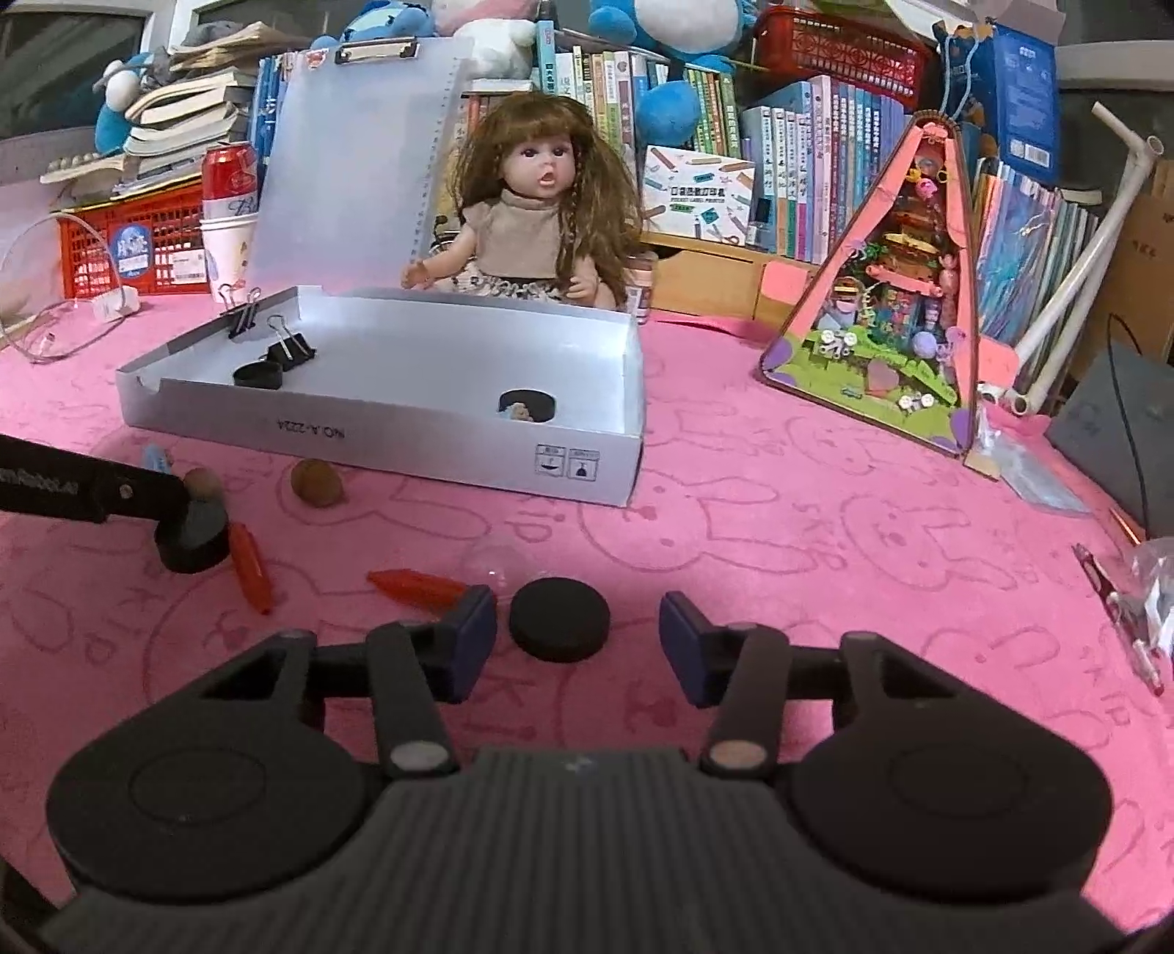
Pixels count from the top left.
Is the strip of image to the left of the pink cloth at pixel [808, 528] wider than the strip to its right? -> yes
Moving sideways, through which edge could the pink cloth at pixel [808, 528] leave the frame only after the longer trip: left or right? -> left
